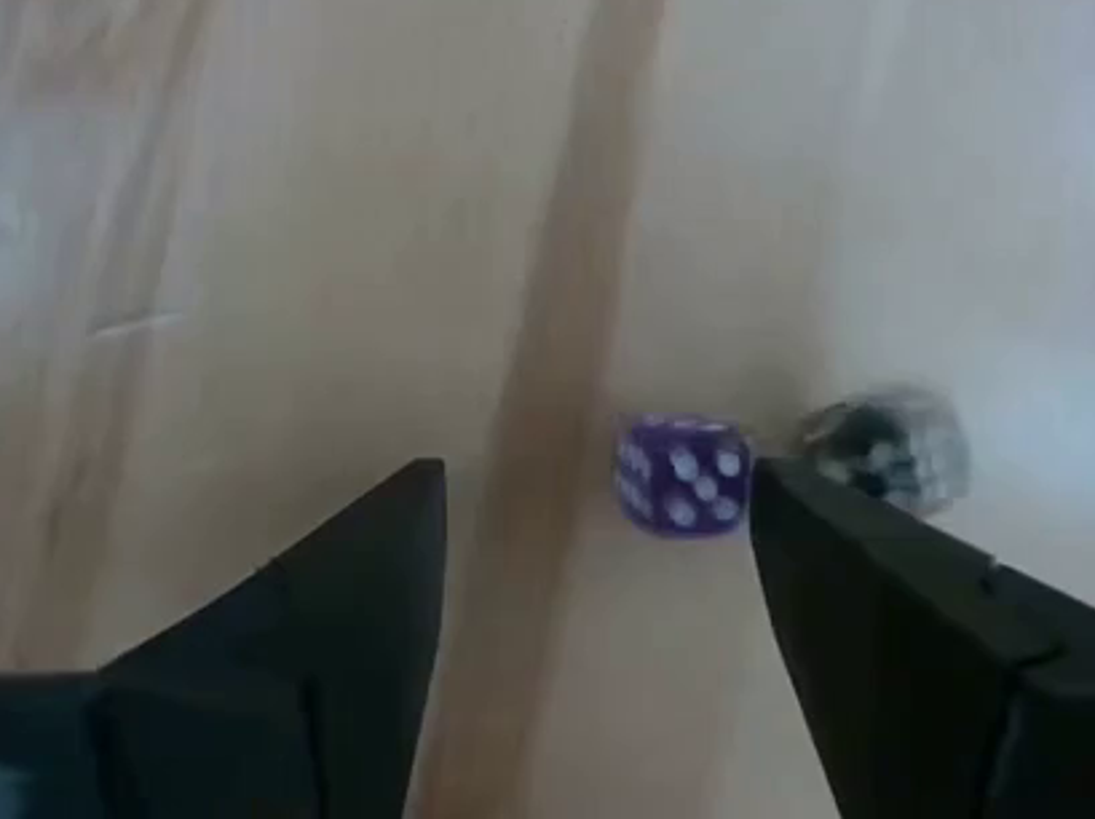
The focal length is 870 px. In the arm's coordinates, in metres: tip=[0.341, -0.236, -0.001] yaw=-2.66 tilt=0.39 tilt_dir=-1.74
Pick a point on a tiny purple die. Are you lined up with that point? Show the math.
Tiny purple die: at (681, 477)
Where the gripper would land: (598, 488)
Error right in the picture ≈ 0.008 m
Error up in the picture ≈ 0.003 m
Picture right, in the arm's axes = (cos(yaw), sin(yaw)) = (cos(-2.66), sin(-2.66)) = (-0.886, -0.463)
Picture up, in the arm's axes = (-sin(yaw), cos(yaw)) = (0.463, -0.886)
Move = error right × picture right + error up × picture up = 0.008 × (-0.886, -0.463) + 0.003 × (0.463, -0.886) = (-0.006, -0.006) m
Target = tip + move = (0.341, -0.236) + (-0.006, -0.006) = (0.335, -0.242) m
Length of the move = √((-0.006)² + (-0.006)²) = 0.008 m
Lined up (within 0.02 m)? 0.008 < 0.02, so yes
